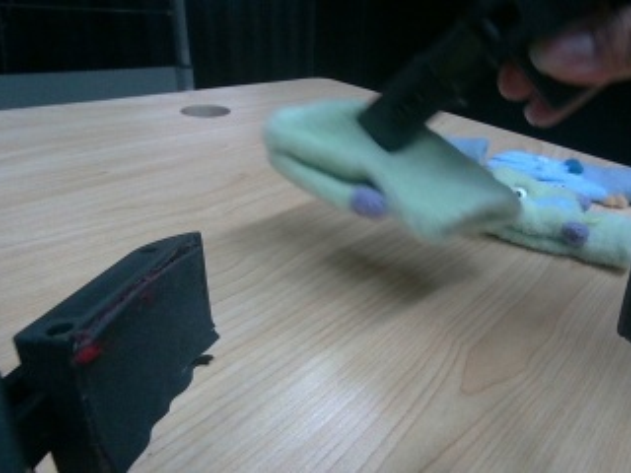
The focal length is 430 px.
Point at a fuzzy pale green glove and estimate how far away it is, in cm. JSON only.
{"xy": [419, 184], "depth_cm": 17.9}
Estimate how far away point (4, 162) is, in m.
0.300
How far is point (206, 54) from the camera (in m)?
1.421
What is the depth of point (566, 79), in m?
0.144
